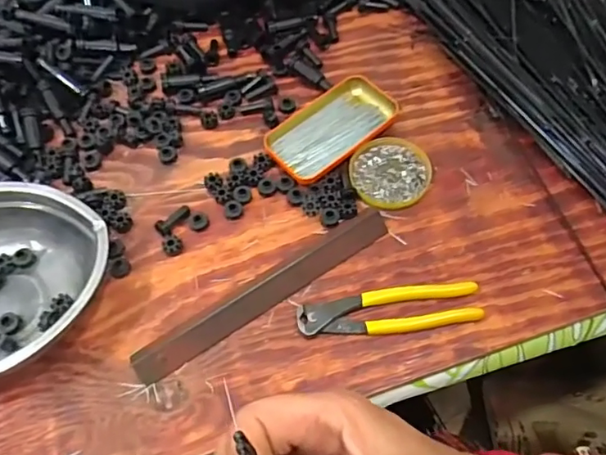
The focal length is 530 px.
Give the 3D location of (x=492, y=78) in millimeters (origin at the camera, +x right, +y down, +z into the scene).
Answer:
(212, -166, 591)

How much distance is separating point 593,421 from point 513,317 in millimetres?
623

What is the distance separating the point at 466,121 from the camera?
1.964 feet

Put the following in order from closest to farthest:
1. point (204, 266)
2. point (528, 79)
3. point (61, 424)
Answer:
point (61, 424) < point (204, 266) < point (528, 79)

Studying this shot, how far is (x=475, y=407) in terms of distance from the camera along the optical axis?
1.163 m

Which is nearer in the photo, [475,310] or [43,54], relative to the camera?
[475,310]

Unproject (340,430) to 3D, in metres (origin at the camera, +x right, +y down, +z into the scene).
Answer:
(0.016, 0.087, 0.222)

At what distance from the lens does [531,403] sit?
1080 millimetres

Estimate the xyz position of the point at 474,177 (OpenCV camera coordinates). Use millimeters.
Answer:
(183, -53, 558)

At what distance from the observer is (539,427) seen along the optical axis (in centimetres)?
90.1

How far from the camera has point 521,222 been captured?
0.527 metres

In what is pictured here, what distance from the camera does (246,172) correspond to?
0.566 m

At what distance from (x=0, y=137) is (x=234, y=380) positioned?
0.368m

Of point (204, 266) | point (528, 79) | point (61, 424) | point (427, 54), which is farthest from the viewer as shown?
point (427, 54)

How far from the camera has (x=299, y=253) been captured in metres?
0.522

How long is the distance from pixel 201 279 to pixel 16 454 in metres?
0.210

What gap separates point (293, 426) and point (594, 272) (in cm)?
39.8

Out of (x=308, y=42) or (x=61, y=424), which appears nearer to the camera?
(x=61, y=424)

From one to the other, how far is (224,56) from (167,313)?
0.338 meters

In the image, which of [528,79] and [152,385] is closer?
[152,385]

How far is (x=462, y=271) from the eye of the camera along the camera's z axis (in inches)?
19.82

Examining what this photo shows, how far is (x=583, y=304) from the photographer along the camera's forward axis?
480 millimetres

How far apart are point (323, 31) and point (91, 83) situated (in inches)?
11.24
